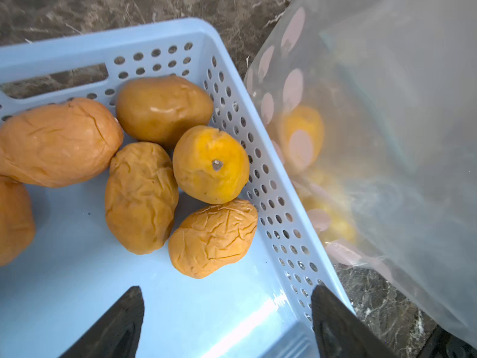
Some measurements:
Relative to the camera, the smooth yellow potato located at x=161, y=105 sits at a depth of 17.3 centimetres.
End to end, the wrinkled potato located at x=210, y=241 spans about 8.5 centimetres.
The segment joining the wrinkled potato located at x=210, y=241 and the smooth yellow potato located at x=161, y=105 has a length of 11.5 centimetres.
